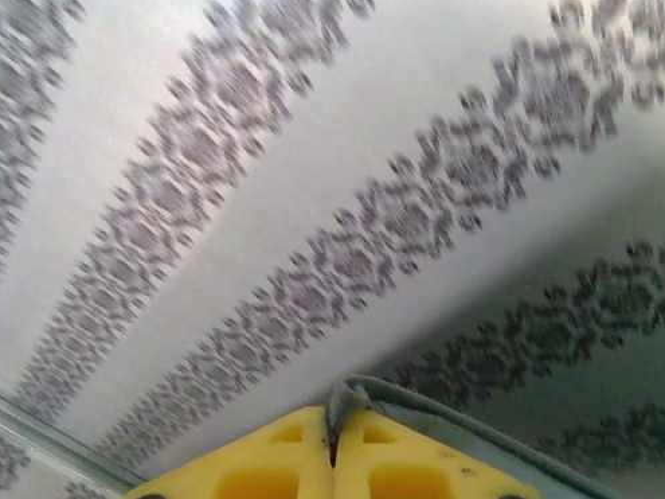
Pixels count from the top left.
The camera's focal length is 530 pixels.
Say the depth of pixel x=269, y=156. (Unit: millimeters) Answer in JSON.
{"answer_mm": 343}
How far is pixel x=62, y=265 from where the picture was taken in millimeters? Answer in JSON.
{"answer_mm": 494}
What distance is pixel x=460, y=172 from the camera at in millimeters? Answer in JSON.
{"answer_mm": 310}
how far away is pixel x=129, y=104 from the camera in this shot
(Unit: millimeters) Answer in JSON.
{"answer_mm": 348}
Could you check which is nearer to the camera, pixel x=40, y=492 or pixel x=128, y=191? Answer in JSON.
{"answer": "pixel x=128, y=191"}
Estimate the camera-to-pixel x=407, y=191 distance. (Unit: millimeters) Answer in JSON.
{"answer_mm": 329}
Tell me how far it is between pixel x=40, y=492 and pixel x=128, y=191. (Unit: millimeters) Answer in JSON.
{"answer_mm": 585}
